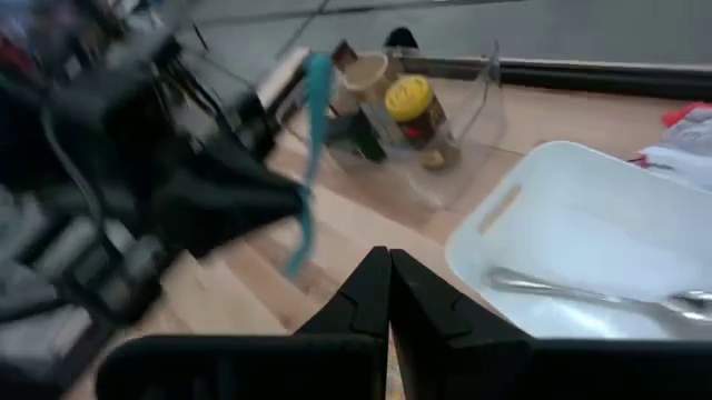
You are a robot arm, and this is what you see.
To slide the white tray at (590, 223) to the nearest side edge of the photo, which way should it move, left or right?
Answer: right
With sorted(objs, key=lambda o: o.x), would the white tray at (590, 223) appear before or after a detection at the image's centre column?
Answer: after
